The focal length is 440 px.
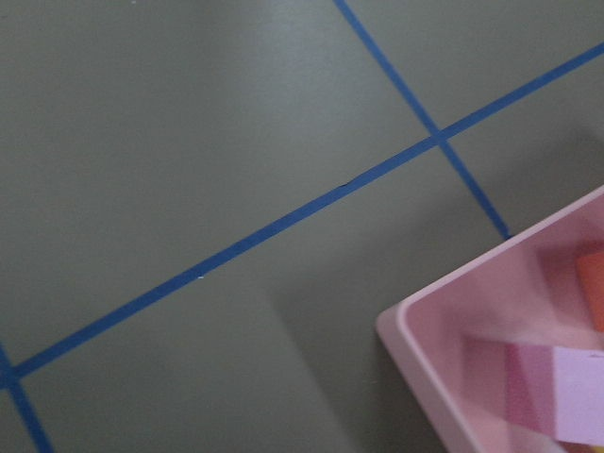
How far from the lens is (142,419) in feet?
1.091

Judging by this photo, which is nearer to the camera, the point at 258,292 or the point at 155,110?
the point at 258,292

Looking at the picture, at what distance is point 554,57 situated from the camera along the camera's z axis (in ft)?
1.357

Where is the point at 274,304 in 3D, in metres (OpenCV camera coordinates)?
(-0.023, 0.062, 0.355)

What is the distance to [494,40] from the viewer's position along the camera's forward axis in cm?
41.4

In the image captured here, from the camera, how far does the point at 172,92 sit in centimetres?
38.7

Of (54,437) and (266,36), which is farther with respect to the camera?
(266,36)

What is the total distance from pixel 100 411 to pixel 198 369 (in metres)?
0.079

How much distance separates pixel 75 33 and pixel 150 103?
0.099 m

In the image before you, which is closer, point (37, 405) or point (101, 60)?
point (37, 405)

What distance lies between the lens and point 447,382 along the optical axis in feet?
1.138

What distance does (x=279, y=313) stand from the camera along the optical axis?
0.353 meters

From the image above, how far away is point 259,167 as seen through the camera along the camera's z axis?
37.7 cm

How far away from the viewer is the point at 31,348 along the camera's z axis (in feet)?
1.112

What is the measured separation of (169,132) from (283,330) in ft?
0.641

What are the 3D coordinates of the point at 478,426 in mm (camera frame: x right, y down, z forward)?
(138, 155, 342)

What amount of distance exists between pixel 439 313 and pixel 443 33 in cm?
26.1

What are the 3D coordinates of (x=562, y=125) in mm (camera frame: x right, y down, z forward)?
(238, -94, 399)

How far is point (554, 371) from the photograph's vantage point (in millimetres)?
326

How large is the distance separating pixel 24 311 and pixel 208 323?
0.145 meters

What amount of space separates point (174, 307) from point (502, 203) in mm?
291
